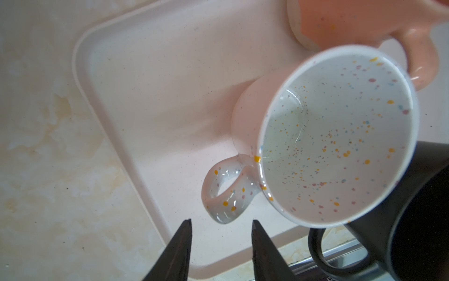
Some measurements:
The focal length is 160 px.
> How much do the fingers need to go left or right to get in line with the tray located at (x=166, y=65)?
Left by 2.1 inches.
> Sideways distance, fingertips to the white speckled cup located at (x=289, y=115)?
Right by 2.8 inches.
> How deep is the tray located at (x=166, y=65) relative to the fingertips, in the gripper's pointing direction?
3.8 inches.
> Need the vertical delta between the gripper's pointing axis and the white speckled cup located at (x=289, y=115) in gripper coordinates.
Up by 1.3 inches.
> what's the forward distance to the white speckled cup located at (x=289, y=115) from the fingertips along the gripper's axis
3.8 inches.
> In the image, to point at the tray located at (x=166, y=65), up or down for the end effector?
Up.
